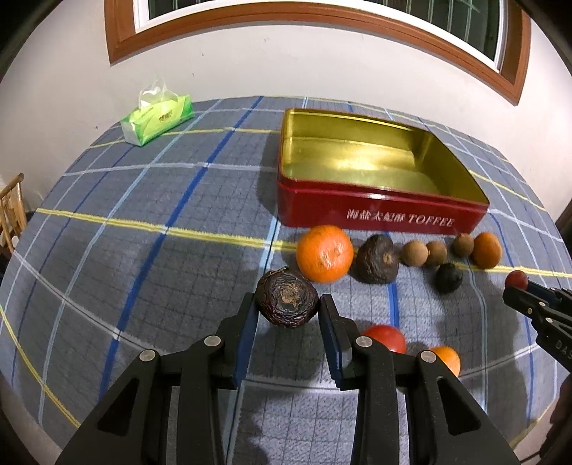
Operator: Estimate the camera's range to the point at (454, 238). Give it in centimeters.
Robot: 18.0 centimeters
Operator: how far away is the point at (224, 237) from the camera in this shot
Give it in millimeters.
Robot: 187 millimeters
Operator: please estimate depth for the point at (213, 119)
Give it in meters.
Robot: 0.360 meters
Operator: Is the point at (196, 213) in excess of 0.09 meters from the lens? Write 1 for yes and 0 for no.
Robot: 1
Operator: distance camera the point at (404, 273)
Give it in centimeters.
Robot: 16.7 centimeters
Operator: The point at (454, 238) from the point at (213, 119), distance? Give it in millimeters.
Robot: 431 millimeters
